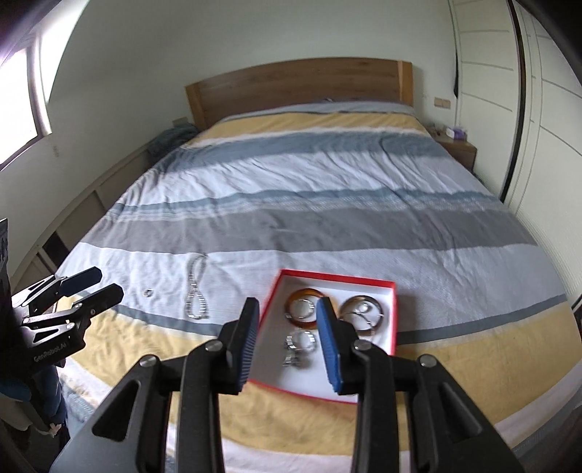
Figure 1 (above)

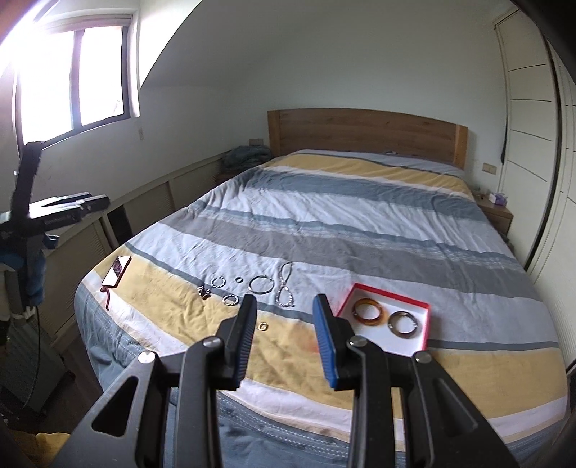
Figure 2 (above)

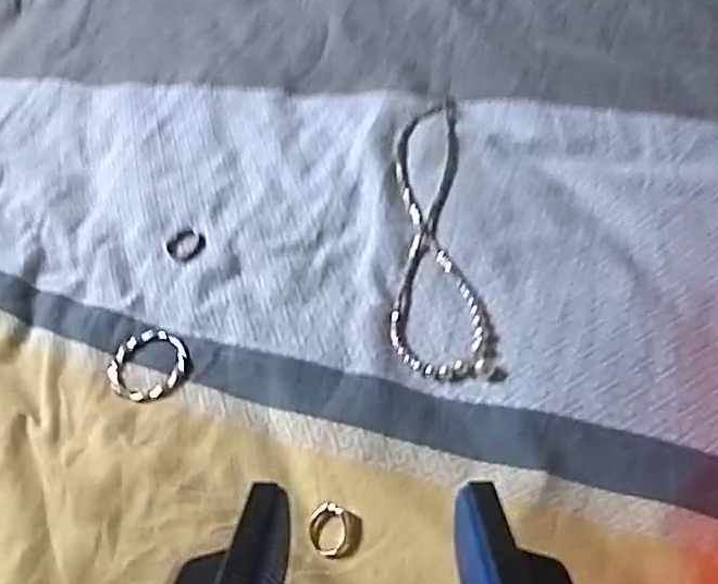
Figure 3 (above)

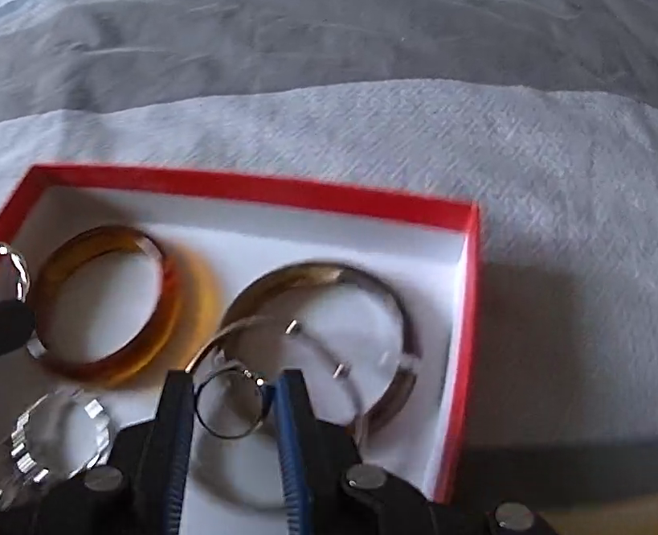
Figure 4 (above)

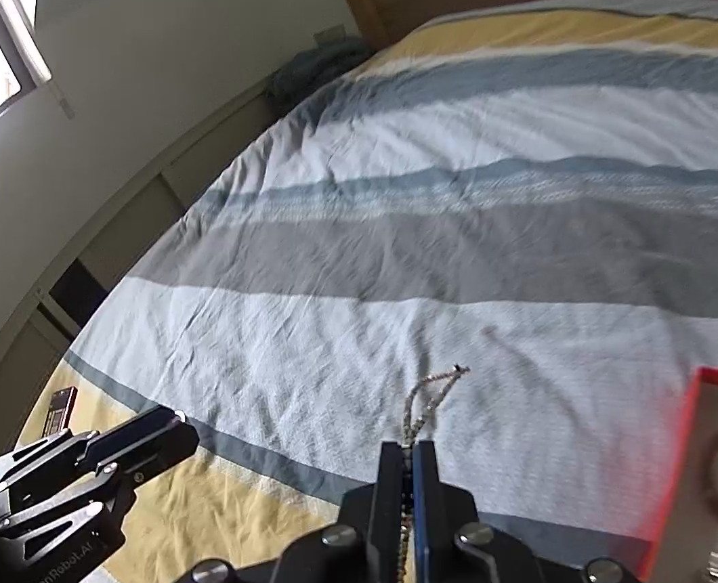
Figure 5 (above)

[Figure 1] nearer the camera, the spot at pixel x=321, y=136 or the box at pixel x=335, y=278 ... The box at pixel x=335, y=278
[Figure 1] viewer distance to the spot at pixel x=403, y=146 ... 0.889 m
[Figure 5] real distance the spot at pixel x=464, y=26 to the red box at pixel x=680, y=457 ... 1.357 m
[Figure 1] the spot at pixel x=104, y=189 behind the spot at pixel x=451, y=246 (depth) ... 0.821 m
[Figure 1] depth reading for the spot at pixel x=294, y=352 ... 0.317 m
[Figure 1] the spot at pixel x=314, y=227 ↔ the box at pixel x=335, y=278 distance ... 0.177 m
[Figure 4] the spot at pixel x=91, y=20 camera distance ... 0.340 m
